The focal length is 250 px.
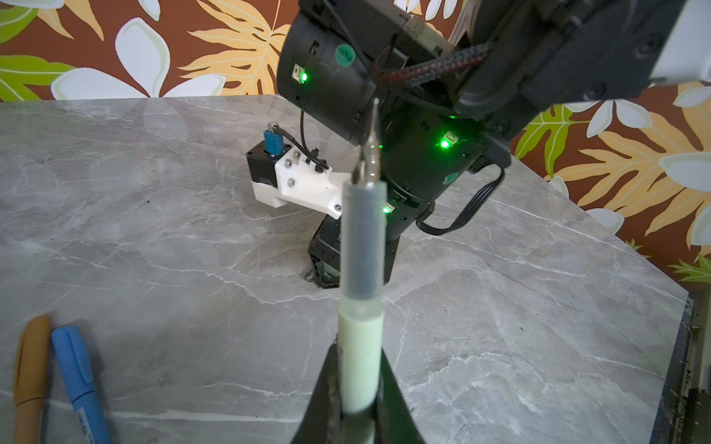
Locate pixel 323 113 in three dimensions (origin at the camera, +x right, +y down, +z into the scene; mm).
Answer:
(-18, -58, 147)

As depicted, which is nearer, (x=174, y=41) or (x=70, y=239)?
(x=70, y=239)

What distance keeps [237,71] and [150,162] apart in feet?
0.777

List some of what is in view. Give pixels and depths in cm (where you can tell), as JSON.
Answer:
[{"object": "grey marble-look tabletop", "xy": [153, 238], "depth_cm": 26.5}, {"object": "brown plastic pen", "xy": [32, 369]}, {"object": "thin pale green plastic pen", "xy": [364, 231]}]

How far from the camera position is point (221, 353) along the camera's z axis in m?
0.217

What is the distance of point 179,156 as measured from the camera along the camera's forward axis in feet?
1.137

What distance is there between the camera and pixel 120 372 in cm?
19.4

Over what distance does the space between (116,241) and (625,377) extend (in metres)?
0.597

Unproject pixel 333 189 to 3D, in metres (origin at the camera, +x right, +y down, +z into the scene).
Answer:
(-0.017, -0.023, 0.211)

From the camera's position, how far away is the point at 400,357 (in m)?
0.253

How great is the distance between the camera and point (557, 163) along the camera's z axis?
60.6cm

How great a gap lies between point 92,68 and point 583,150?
915 mm

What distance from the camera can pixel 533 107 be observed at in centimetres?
10.6

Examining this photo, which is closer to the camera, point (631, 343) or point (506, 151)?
point (506, 151)

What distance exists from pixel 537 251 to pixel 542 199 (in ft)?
0.562

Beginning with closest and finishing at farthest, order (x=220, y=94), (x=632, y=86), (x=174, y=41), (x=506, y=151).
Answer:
1. (x=632, y=86)
2. (x=506, y=151)
3. (x=174, y=41)
4. (x=220, y=94)

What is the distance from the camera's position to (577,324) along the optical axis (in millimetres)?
337

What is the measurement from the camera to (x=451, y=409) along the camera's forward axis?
0.235 m
